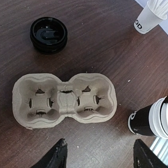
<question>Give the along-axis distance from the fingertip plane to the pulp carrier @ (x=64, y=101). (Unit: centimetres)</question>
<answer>14.2 cm</answer>
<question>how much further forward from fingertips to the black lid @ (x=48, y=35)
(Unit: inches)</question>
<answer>9.6 in</answer>
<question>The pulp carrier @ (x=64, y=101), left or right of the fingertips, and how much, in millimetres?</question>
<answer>70 mm left</answer>
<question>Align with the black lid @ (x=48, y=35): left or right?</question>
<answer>left</answer>
